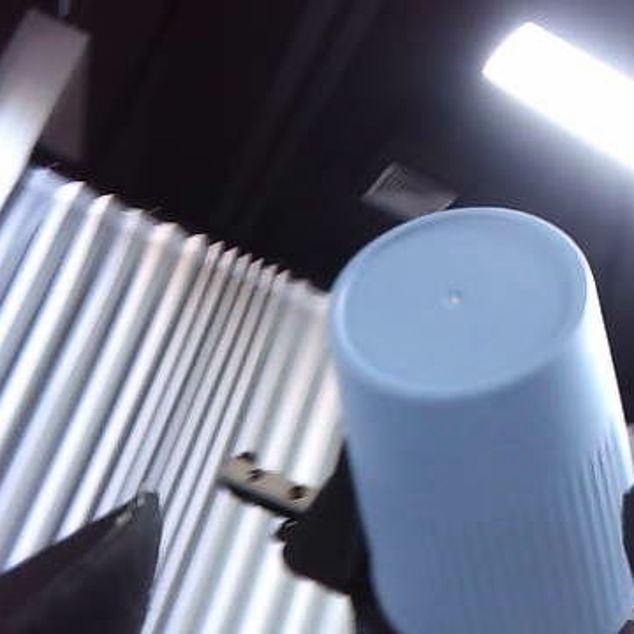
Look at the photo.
Give the horizontal offset in the image from the fingertips to the pale cup at pixel 483,441.
Answer: right: 0.7 inches
Estimate the vertical offset, in the tool frame, from the end-effector axis to the pale cup at pixel 483,441.
Answer: up: 0.1 inches
The pale cup at pixel 483,441: how far in front of the fingers, along the direction the hand points?
Answer: 0.9 inches
